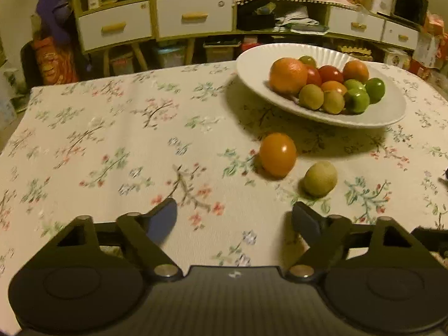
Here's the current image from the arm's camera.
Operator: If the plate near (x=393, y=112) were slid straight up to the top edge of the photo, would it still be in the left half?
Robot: no
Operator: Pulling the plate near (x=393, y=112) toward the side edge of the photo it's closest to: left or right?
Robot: right
